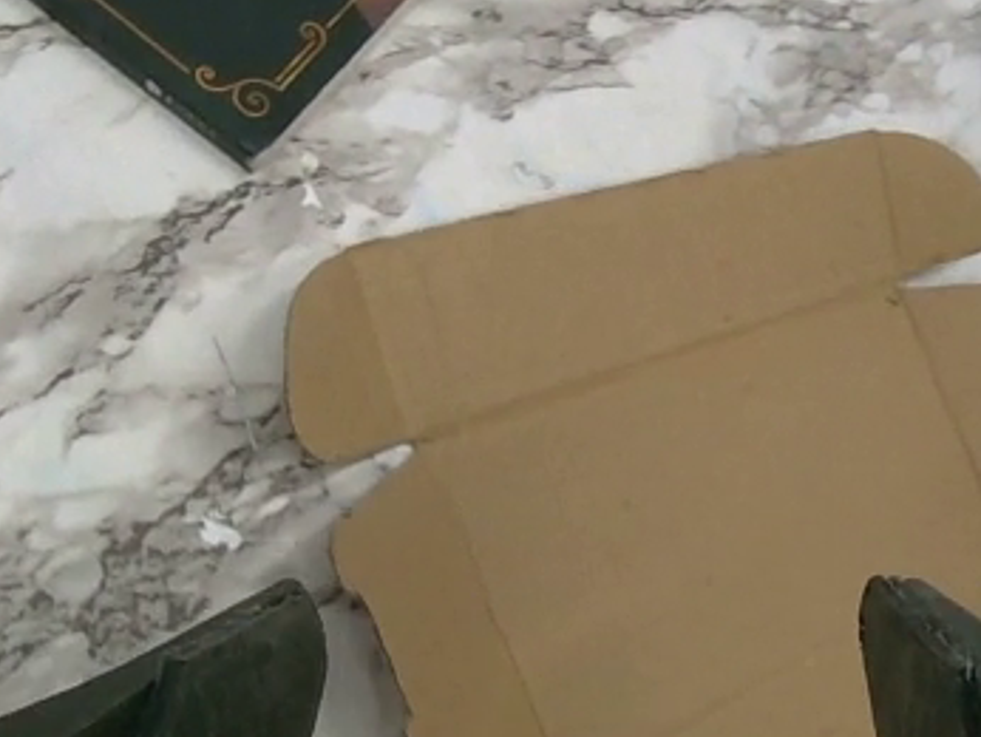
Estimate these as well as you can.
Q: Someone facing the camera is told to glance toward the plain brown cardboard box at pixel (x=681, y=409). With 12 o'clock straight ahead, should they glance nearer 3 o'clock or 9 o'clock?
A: 9 o'clock
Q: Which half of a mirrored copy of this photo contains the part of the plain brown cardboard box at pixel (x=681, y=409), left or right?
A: left
